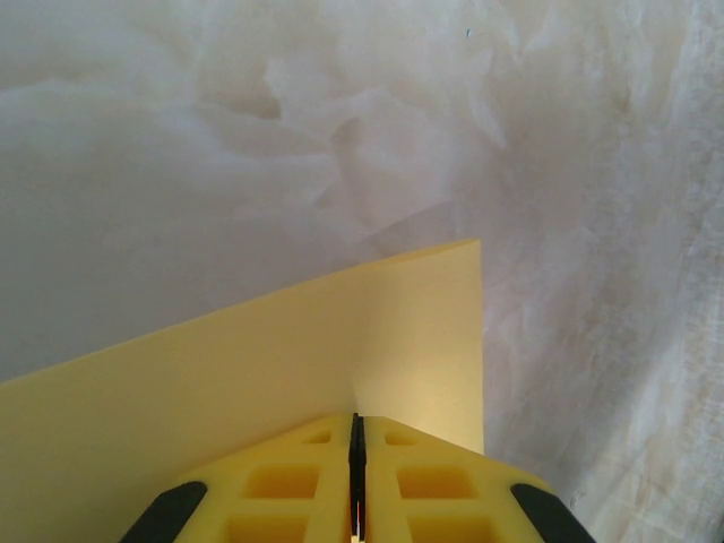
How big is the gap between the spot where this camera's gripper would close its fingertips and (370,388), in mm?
10

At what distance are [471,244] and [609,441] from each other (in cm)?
13.5

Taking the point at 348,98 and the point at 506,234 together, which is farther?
the point at 506,234

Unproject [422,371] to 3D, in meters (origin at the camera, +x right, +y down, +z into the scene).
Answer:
(0.016, 0.023, 0.106)

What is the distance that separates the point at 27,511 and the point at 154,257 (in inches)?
1.52

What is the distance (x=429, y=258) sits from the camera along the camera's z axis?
4.11 inches

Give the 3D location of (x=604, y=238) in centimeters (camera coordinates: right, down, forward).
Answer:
(9.4, -1.4, 16.6)

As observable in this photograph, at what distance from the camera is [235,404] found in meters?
0.08

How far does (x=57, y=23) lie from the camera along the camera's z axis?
5.7cm

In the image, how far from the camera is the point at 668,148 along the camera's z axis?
198 mm

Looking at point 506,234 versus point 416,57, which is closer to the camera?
point 416,57

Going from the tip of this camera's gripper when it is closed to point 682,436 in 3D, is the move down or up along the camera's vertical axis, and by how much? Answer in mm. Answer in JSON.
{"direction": "down", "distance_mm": 61}

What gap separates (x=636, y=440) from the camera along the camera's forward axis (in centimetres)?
21.1

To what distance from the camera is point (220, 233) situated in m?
0.07

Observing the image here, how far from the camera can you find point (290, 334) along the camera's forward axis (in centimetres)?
8.3

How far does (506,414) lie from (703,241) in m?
0.20

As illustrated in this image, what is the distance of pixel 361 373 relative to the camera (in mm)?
94

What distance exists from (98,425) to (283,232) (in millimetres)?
42

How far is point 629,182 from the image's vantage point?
0.576 feet

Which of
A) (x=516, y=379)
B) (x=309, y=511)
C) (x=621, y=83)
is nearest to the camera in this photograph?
(x=309, y=511)

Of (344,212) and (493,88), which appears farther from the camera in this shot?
(493,88)

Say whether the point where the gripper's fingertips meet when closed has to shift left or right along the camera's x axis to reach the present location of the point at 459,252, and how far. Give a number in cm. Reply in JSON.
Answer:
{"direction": "right", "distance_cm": 2.6}

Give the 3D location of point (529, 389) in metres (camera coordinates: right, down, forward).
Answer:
(0.057, 0.037, 0.143)

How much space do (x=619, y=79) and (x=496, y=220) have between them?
0.294ft

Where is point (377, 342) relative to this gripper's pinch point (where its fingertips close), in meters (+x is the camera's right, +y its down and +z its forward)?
(0.004, -0.020, 0.002)

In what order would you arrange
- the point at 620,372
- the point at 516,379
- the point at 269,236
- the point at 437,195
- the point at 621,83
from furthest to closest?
the point at 620,372
the point at 621,83
the point at 516,379
the point at 437,195
the point at 269,236

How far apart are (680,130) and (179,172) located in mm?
232
